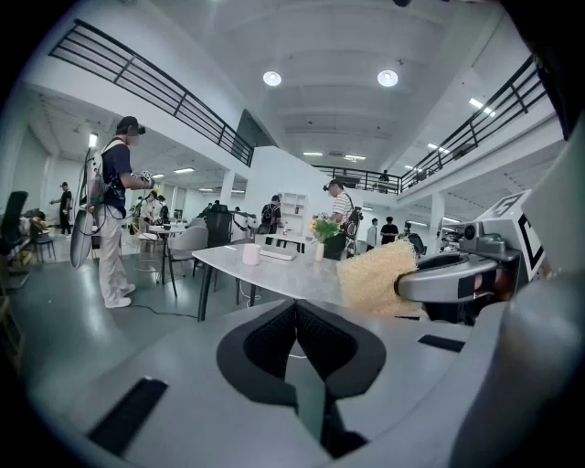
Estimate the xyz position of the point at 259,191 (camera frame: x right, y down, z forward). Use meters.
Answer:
(-1.081, -1.309, 4.190)

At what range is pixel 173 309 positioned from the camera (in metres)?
0.93

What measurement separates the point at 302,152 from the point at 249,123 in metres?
2.80

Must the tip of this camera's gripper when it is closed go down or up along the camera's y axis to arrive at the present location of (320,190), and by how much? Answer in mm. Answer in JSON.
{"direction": "up", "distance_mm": 1266}

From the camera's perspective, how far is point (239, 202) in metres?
4.81

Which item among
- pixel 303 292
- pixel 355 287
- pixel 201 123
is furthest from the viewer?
pixel 201 123

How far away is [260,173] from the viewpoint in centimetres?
422.0

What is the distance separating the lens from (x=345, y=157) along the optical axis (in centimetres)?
538.2

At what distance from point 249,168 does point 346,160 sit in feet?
13.42

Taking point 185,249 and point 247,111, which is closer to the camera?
point 185,249

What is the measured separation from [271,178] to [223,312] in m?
3.87

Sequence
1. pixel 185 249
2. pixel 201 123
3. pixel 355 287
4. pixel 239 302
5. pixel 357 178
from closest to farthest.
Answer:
pixel 355 287 → pixel 185 249 → pixel 239 302 → pixel 201 123 → pixel 357 178

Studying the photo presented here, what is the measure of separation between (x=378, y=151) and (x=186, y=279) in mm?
7178

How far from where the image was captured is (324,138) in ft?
17.71

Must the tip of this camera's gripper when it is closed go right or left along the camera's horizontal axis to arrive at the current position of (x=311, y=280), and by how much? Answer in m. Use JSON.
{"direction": "right", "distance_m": 0.066}

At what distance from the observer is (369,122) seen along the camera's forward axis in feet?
12.61

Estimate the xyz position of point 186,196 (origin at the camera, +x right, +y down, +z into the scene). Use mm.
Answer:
(-4624, -1588, 4967)

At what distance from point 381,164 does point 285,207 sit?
4.66 m

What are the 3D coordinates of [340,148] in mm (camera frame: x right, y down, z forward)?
(2072, -3718, 5347)

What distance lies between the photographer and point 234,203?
191.38 inches

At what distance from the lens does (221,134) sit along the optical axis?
2988mm

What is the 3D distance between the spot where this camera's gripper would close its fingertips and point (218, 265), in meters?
0.54

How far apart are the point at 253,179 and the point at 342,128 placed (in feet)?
13.41

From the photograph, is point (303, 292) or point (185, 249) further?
point (185, 249)

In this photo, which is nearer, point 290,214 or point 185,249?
point 185,249

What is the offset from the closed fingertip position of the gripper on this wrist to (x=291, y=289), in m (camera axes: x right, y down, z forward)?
(-0.016, 0.139, 0.339)

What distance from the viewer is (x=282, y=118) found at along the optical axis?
4.73 meters
